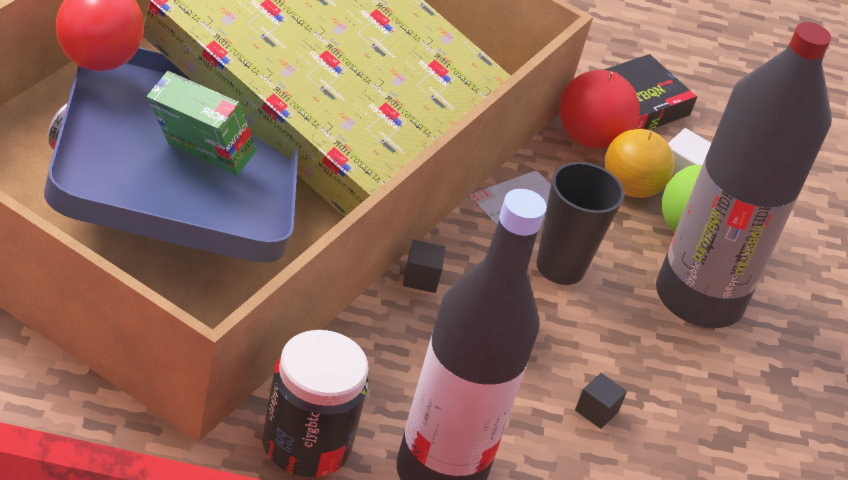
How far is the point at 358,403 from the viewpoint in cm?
134.4

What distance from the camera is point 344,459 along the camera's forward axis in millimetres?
1391

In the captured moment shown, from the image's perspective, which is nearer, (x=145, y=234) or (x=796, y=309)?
(x=145, y=234)

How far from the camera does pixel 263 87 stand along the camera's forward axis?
157.7cm

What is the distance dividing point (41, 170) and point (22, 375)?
24.5 cm

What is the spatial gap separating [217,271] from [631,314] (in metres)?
0.38

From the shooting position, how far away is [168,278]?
1513mm

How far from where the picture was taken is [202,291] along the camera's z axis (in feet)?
4.95

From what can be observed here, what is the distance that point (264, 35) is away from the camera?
5.266 feet

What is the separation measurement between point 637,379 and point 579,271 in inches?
4.76

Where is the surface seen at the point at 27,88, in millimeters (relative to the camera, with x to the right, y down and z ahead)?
(-379, -145, 1655)

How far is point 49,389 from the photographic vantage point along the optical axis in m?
1.40

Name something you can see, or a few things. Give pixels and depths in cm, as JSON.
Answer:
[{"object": "box", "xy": [202, 122], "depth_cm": 147.8}, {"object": "cube", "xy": [424, 266], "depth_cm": 154.6}]

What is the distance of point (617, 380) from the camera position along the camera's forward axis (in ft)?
5.03

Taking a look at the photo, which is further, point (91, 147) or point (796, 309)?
point (796, 309)

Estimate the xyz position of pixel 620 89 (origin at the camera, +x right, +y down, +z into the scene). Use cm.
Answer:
(19.5, -14.9, 171.9)

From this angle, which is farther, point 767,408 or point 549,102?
point 549,102

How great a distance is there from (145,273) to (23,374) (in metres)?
0.15
